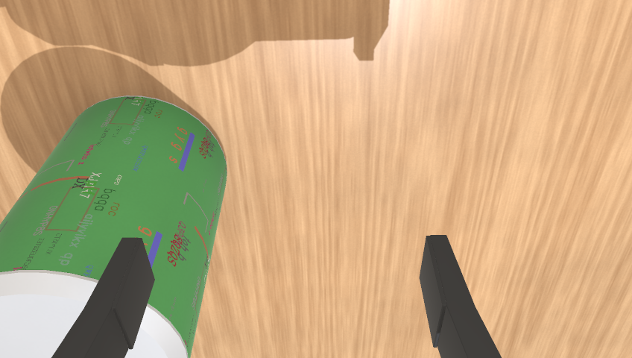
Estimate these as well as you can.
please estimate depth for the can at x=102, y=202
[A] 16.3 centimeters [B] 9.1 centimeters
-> A
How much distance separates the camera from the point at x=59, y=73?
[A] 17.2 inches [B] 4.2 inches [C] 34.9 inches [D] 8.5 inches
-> D
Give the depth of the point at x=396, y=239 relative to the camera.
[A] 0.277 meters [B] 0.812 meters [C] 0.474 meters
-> A
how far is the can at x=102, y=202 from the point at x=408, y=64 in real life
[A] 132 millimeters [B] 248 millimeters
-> A
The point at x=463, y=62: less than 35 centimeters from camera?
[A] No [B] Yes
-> B
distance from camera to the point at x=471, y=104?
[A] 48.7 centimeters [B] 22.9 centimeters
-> B
